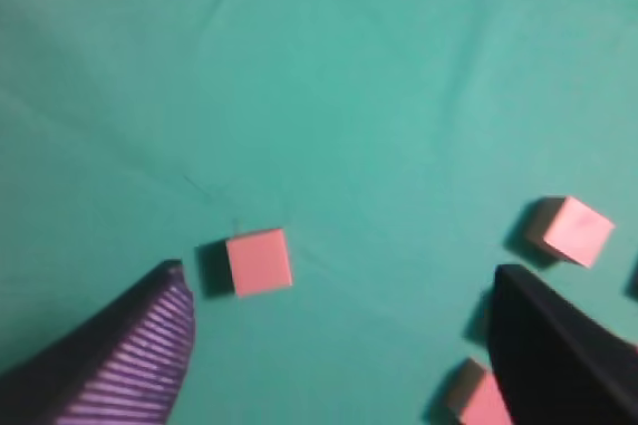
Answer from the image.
Prompt: To carry the cube seen at x=476, y=403 over to the block seen at x=258, y=254, should the arm head toward the left side of the frame? Format: JSON
Response: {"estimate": "yes"}

Prompt: As a shutter curtain closes across the frame starting from the right, which is hidden last, the cube seen at x=476, y=403 or the block seen at x=258, y=254? Format: JSON
Response: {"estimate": "the block"}

